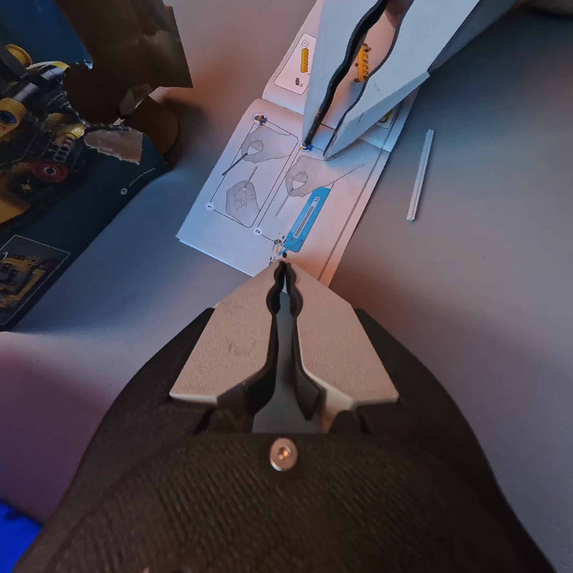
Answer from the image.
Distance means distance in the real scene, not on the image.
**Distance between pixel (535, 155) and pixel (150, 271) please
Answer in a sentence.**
That's roughly 27.9 centimeters.

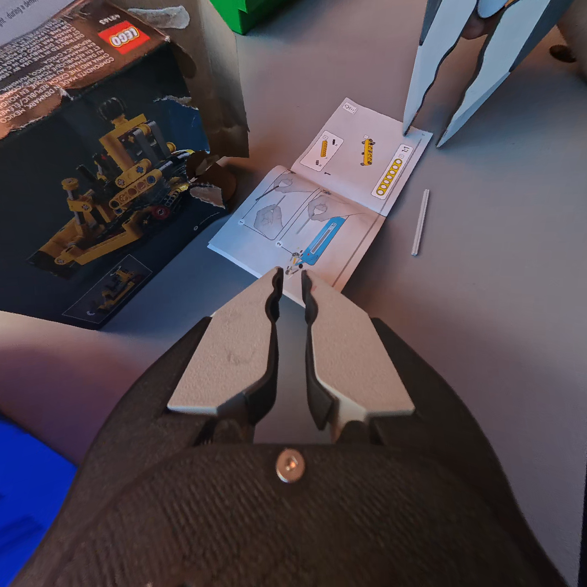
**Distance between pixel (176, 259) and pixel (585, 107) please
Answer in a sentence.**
That's roughly 46.1 centimeters.

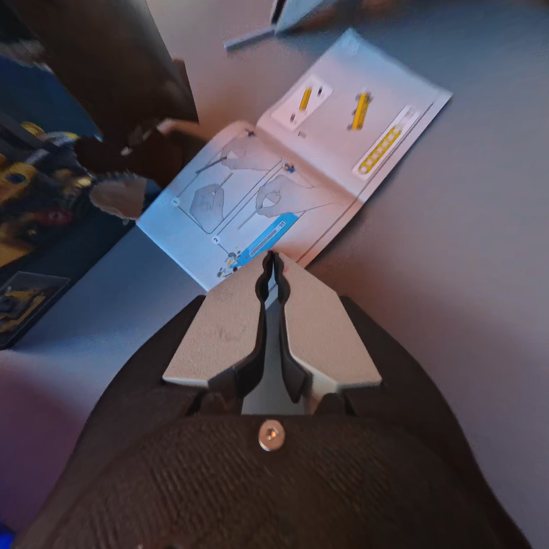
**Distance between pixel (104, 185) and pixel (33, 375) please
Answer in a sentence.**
That's roughly 12.9 centimeters.

